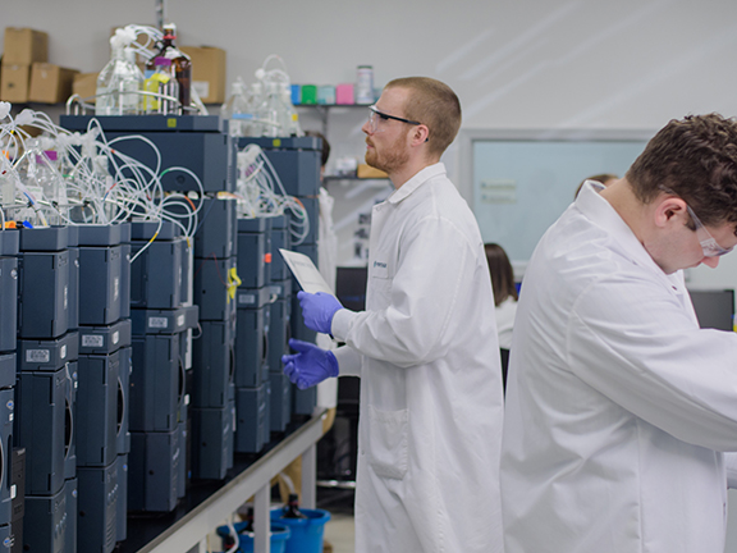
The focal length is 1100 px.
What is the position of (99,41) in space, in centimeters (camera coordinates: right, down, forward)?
(-169, -148, 687)

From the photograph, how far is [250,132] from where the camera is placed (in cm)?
441

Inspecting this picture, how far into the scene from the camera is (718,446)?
1414 millimetres

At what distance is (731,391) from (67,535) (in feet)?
4.36

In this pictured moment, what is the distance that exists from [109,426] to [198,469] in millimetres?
827

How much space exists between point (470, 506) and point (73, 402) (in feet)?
2.72

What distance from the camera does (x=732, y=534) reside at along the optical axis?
2.16 meters

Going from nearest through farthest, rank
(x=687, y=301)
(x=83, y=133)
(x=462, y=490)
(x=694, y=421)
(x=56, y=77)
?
(x=694, y=421), (x=687, y=301), (x=462, y=490), (x=83, y=133), (x=56, y=77)

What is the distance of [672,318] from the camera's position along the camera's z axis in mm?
1418

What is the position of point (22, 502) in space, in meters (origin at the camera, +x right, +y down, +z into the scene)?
(-0.62, 0.40, 1.93)

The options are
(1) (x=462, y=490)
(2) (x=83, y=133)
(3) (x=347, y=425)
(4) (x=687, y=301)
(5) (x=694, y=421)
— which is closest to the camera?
(5) (x=694, y=421)

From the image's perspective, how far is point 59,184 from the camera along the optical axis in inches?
96.1

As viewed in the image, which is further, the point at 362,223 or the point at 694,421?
the point at 362,223

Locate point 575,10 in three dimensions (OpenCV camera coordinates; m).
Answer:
(1.21, -1.56, 6.61)

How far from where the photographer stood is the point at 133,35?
3.09m

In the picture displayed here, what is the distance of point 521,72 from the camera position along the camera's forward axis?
21.8ft

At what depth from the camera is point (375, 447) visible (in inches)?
91.9

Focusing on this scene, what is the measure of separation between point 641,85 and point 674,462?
5.38 meters

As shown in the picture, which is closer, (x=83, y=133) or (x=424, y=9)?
(x=83, y=133)

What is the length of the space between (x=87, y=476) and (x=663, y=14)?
5212mm

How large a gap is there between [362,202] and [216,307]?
3.72m

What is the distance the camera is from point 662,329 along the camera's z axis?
139cm
